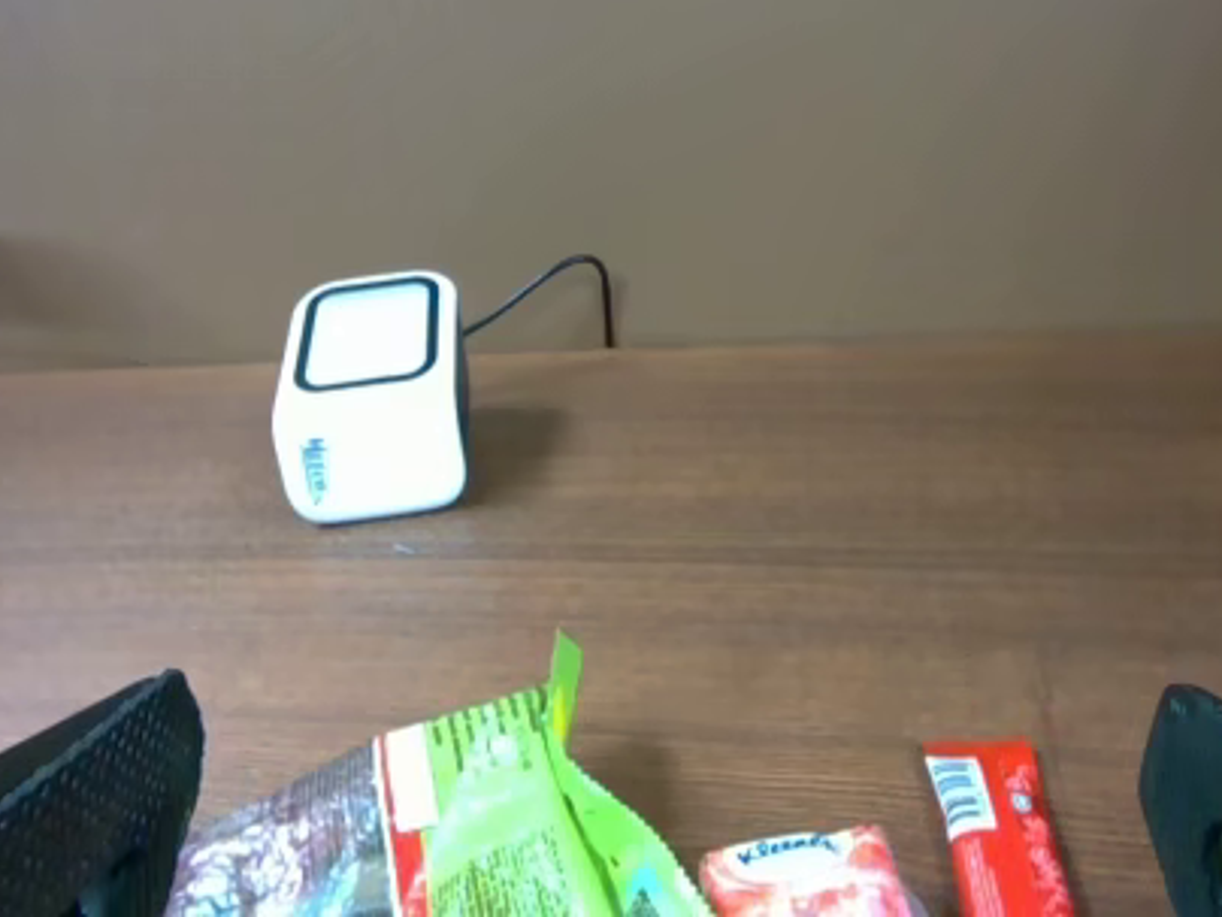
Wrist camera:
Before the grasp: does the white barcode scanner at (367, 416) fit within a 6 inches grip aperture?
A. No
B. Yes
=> B.
